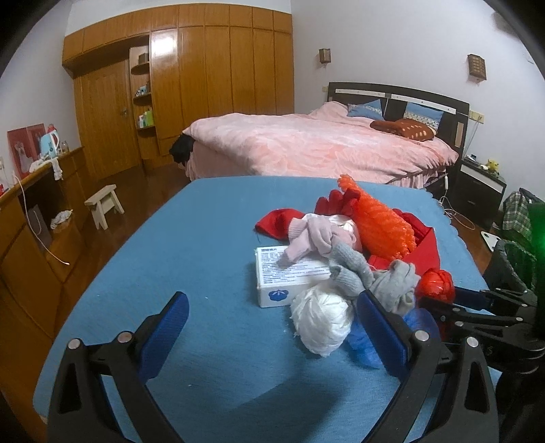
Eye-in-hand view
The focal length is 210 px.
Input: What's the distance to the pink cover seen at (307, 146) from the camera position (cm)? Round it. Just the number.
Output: 63
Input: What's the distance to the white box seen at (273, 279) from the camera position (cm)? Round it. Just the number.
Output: 18
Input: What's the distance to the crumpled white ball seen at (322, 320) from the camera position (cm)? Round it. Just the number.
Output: 14
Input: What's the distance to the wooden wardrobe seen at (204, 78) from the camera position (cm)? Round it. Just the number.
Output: 219
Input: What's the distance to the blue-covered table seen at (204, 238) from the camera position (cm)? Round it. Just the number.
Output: 29
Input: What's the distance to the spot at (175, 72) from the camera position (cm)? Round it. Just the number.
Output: 192
